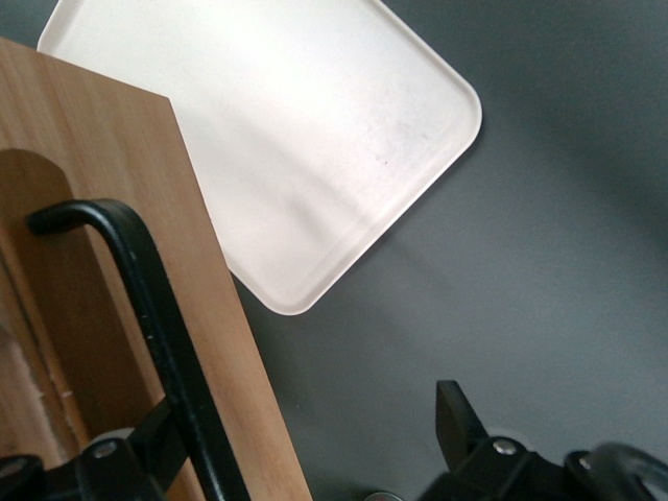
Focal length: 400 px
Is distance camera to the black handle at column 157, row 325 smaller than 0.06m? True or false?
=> False
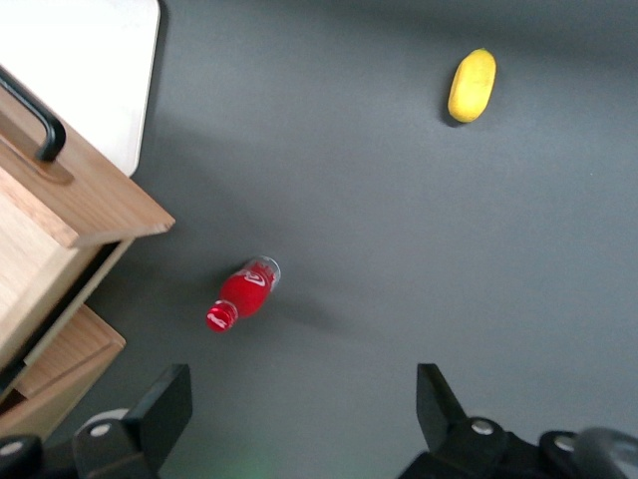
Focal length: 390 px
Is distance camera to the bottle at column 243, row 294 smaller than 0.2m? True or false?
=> False
